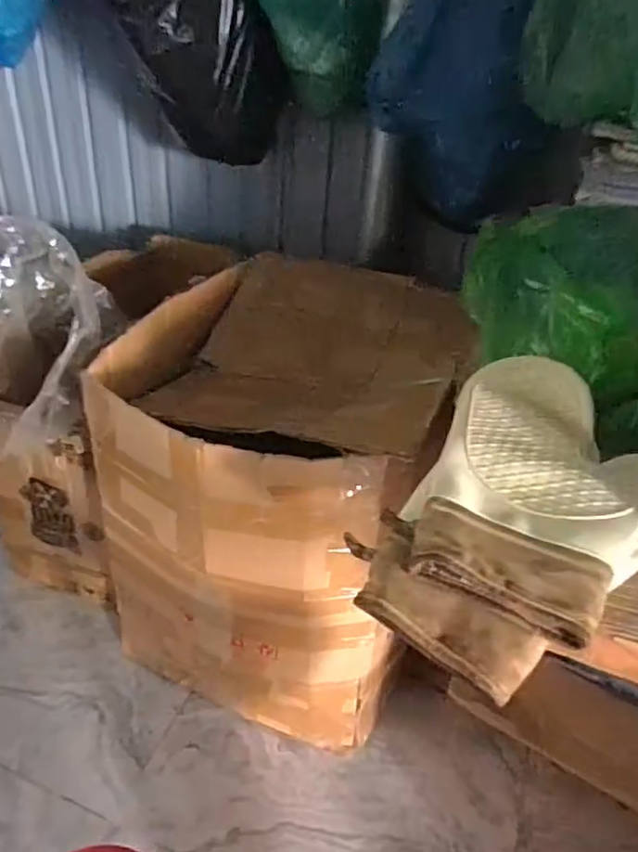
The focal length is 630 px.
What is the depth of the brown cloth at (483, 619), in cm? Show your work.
Opposite edges: (382, 530), (586, 651)
Actual span ≈ 16.7 cm
Span in the image = √((586 − 382)² + (651 − 530)²) = 237 px
Distance from the camera = focal length × actual span / span in the image = 630 × 16.7 / 237 = 44.4 cm
